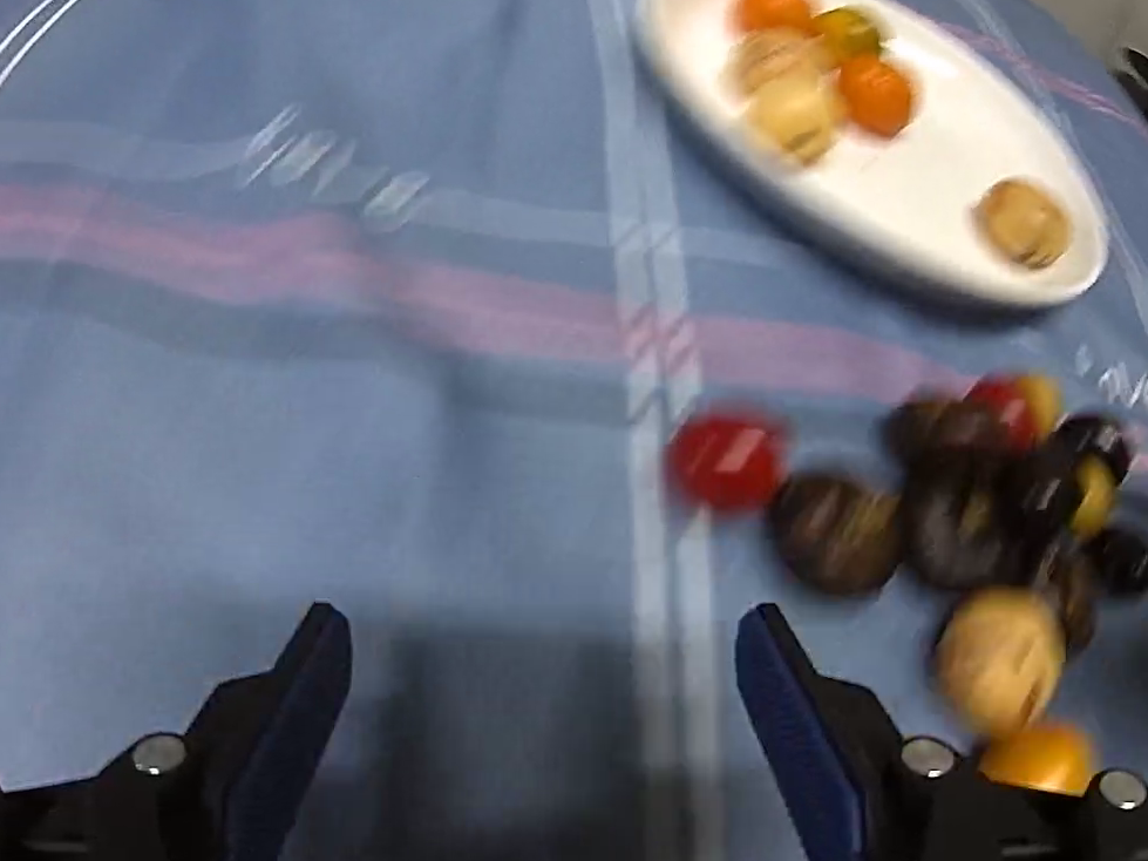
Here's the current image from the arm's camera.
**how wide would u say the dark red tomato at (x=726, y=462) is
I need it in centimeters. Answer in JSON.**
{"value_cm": 3.2}

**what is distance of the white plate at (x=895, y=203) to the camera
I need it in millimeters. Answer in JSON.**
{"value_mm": 284}

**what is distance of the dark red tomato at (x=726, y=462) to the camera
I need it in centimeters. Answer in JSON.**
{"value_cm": 18.6}

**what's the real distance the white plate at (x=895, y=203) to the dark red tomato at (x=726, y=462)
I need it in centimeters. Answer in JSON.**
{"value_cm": 18.3}

